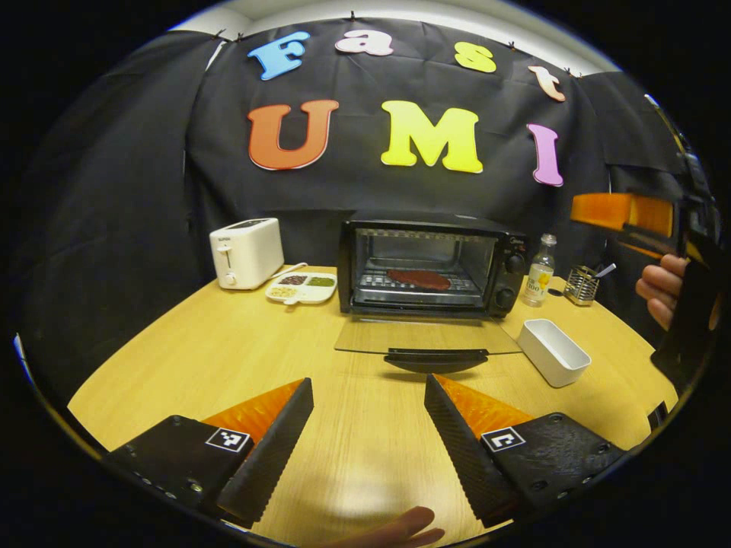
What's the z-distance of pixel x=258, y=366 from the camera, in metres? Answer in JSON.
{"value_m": 0.304}

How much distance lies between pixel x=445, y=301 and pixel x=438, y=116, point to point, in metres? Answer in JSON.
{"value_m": 0.676}

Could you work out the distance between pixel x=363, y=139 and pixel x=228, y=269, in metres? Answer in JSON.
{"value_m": 0.578}

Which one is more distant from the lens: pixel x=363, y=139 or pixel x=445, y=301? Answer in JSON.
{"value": "pixel x=363, y=139"}

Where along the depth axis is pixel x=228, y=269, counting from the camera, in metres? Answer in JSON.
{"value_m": 0.501}

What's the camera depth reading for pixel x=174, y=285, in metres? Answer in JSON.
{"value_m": 0.651}

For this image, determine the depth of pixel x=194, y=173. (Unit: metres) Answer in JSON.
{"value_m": 0.638}

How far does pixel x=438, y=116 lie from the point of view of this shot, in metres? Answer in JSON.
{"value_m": 0.616}

